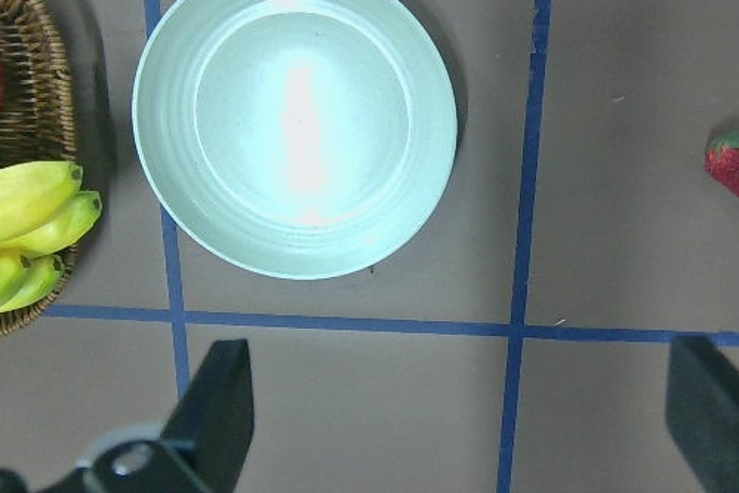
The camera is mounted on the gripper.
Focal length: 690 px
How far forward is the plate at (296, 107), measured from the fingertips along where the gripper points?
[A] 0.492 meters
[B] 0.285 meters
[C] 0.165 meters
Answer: [B]
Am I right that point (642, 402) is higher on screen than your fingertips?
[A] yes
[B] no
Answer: [B]
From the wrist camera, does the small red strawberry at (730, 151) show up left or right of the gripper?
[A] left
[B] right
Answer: [B]
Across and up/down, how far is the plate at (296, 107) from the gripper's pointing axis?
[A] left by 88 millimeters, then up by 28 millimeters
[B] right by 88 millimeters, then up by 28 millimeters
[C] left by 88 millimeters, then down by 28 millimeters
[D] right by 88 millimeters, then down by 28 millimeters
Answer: [A]
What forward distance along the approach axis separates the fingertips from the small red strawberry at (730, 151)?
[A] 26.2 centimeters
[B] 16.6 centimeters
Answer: [A]
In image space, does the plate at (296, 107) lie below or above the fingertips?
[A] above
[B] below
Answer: [A]
